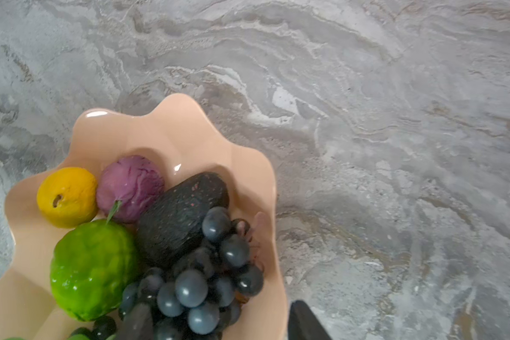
Question: Which horizontal direction does the dark grapes take toward the lemon in this image, right or left?
Answer: left

Question: Estimate the width of one of the dark grapes: is it below 4 centimeters?
Answer: yes

Question: In the wrist camera image, does the bowl at column 181, row 115 need to be moved right or left to be at the lemon?
Answer: left

Question: If the dark grapes is the reference, is the lemon closer to the camera or farther away?
Answer: farther

Question: Image question: is the lemon up or down from the bowl at column 181, row 115?
Answer: down

Question: With respect to the picture, does the dark grapes head down or up to reach the lemon?
Answer: up

